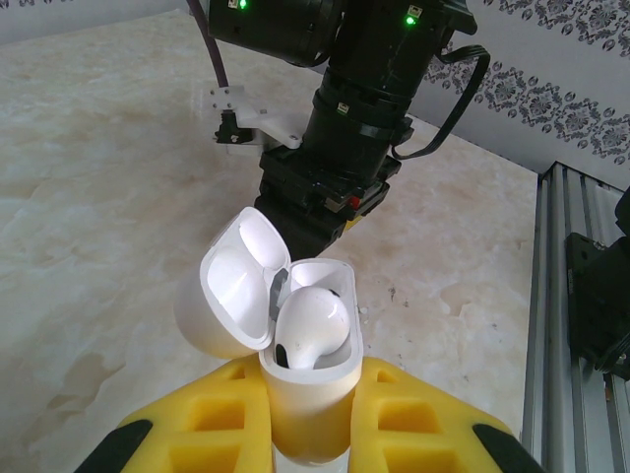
Query: Say how far the white charging case located at x=307, y=393 is from point x=364, y=326.
Result: Approx. 25.7 cm
Query: Range to the white charging case located at x=307, y=393?
Result: Approx. 7.2 cm
Query: How far is the lid located at x=227, y=296 from where the picture was taken?
Result: Approx. 7.9 cm
Query: Guess how far point x=249, y=338 is from the lens.
Result: Approx. 7.4 cm
